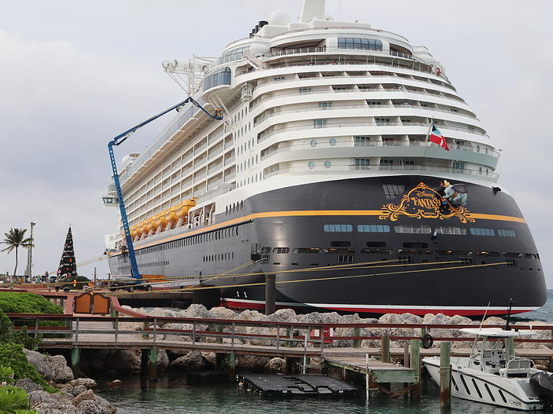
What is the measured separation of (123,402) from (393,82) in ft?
77.0

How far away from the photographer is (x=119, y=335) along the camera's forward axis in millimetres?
24363

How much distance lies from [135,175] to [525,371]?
62207mm

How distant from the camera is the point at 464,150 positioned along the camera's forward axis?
3321cm

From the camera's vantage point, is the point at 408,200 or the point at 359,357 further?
the point at 408,200

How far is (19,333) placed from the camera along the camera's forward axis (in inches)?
736

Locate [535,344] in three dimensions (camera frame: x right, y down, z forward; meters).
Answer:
(8.97, 4.77, 24.28)

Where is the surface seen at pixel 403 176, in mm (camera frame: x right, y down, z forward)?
(5860, -1415, 31911)

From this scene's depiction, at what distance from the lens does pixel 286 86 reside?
36550 millimetres

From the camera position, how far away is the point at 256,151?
37.9 meters

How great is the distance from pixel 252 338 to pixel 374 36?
2382cm

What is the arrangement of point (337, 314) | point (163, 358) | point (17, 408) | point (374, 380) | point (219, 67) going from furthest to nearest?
point (219, 67) → point (337, 314) → point (163, 358) → point (374, 380) → point (17, 408)

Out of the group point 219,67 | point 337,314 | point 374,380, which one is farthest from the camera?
point 219,67

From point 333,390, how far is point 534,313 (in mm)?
62930

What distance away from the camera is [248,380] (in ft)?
64.2

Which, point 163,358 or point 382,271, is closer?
point 163,358

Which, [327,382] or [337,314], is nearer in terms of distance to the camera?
[327,382]

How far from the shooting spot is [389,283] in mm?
30160

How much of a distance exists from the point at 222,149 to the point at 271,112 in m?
9.53

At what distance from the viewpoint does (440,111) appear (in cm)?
3491

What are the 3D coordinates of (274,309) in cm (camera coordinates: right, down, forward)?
(-7, 452, 3058)

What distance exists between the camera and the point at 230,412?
661 inches

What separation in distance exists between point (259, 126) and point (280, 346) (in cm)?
1704
